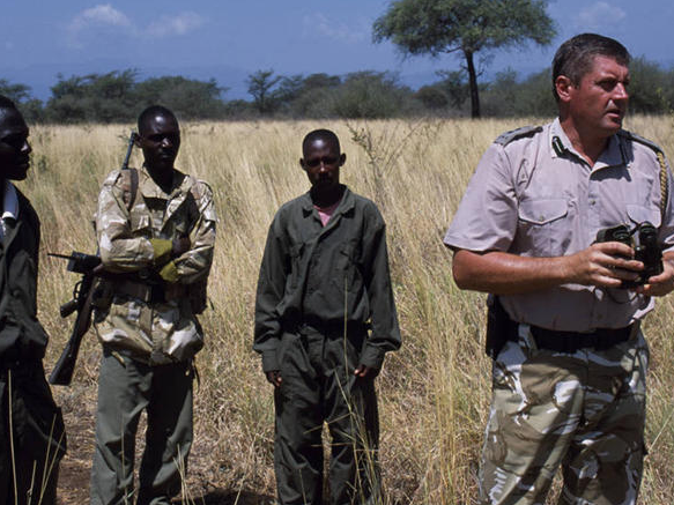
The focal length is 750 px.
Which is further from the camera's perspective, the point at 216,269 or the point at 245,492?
the point at 216,269

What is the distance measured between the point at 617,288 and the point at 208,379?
120 inches

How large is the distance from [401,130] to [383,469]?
34.6ft

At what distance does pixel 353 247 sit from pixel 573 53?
4.03ft

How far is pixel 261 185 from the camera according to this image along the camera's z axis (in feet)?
24.0

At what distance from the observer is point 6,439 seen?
2347mm

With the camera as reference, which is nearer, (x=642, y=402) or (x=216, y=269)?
(x=642, y=402)

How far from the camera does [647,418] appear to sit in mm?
3575

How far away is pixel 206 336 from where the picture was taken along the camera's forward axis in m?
5.00

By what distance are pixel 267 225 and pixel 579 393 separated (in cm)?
418

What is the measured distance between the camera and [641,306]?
7.77ft

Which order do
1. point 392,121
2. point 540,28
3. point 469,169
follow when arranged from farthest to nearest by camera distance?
point 540,28
point 392,121
point 469,169

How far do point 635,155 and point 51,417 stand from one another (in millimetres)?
2100

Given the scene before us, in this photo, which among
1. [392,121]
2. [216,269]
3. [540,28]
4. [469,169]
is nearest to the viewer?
[216,269]

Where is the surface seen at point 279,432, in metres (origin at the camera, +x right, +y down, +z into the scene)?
(-0.25, 0.77, 3.21)

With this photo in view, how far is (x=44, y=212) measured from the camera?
27.3 feet

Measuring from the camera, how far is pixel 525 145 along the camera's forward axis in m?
2.39

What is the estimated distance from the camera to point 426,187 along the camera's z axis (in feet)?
23.6

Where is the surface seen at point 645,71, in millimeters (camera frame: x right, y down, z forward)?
(10736, -6335, 26596)

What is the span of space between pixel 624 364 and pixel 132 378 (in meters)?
2.01

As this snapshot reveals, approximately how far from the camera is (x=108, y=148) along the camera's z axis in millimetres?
11847

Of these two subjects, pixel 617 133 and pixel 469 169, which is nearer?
pixel 617 133

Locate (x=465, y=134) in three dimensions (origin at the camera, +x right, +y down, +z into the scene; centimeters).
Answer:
(203, -187, 1198)
